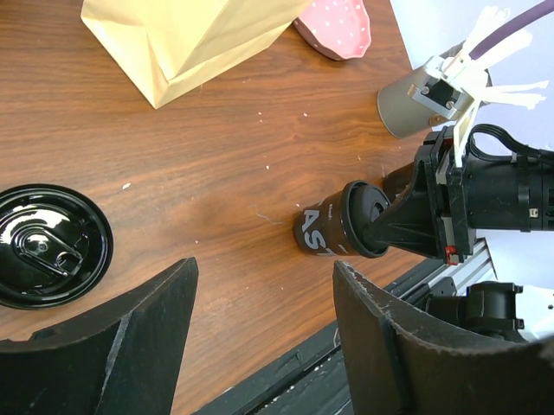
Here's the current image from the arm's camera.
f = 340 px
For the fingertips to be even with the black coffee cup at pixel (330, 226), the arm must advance 15 centimeters.
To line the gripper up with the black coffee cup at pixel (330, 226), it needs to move 6 centimeters right.
